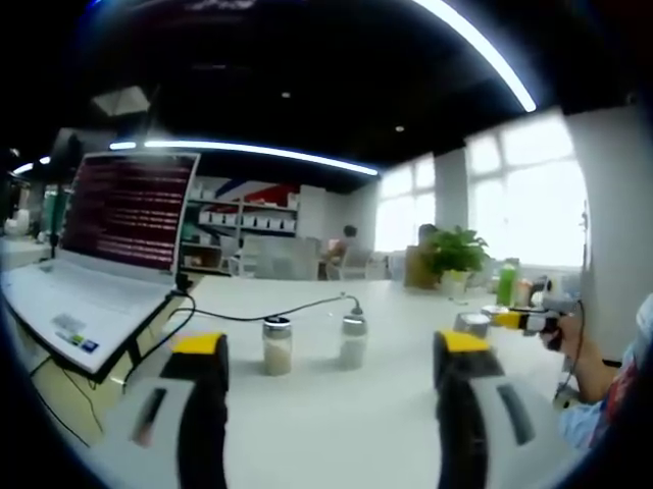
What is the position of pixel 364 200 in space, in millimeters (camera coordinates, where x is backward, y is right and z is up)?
(-5042, 780, 1014)

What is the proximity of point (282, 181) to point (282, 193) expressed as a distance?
30.4cm

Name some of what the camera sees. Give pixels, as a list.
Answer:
- open laptop [111, 255]
- black cable [275, 313]
- white table [336, 428]

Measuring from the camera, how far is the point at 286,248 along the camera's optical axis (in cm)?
163.8

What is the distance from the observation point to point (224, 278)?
101.4 centimetres

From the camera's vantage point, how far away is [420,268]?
117.3 cm

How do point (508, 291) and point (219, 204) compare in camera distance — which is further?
point (219, 204)

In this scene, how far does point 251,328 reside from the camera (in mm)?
458

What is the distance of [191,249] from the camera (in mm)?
4275

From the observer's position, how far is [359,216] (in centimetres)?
519.9

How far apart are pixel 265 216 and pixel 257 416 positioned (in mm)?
5038

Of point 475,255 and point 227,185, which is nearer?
point 475,255

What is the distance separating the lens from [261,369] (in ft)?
0.961

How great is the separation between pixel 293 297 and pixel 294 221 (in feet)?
14.652

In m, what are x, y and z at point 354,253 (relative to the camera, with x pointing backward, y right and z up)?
(-2.805, 0.292, -0.144)

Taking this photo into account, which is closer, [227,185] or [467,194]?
[467,194]

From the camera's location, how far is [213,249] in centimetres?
447.8

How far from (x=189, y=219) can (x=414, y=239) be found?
3.892 meters
